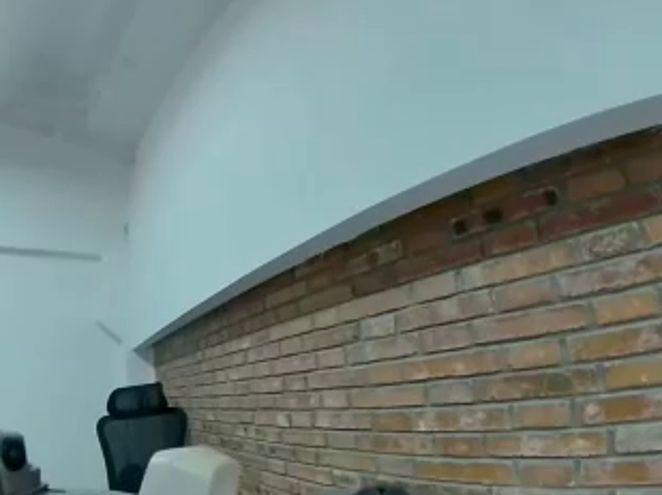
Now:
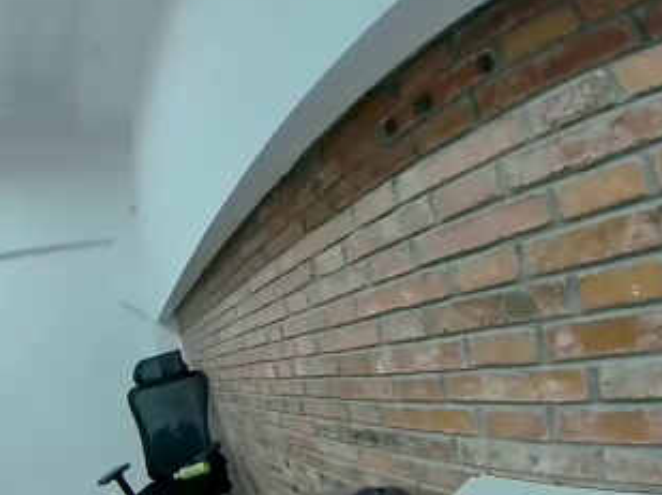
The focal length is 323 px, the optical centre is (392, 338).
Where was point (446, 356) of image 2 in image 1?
[491, 419]
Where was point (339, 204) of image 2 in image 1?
[397, 280]
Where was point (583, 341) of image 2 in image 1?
[605, 411]
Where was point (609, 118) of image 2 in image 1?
[636, 259]
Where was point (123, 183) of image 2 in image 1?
[119, 201]
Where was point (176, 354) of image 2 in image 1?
[156, 387]
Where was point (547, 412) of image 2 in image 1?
[574, 464]
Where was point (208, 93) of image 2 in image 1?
[269, 146]
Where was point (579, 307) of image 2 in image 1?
[604, 387]
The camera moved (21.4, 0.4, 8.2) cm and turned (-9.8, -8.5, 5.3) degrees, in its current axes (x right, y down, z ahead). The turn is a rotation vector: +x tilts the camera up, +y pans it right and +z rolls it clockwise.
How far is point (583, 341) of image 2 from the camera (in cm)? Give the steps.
Same point in image 1: (605, 411)
Lens distortion: too large to triangulate
Depth ≈ 37.5 cm
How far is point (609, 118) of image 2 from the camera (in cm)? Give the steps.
Same point in image 1: (636, 259)
Lens distortion: too large to triangulate
Depth ≈ 29.1 cm
